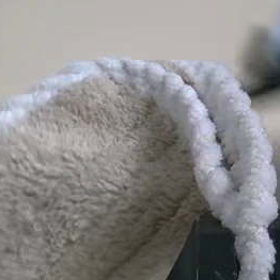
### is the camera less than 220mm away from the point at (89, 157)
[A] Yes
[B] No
A

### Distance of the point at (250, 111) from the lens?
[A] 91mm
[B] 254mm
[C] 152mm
A

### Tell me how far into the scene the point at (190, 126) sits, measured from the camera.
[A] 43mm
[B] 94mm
B

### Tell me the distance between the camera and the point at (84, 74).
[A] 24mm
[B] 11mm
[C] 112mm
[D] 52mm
C

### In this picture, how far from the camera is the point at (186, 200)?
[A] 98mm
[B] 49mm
A

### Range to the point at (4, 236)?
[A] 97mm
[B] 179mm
A

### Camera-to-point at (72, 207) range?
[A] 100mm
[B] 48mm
A

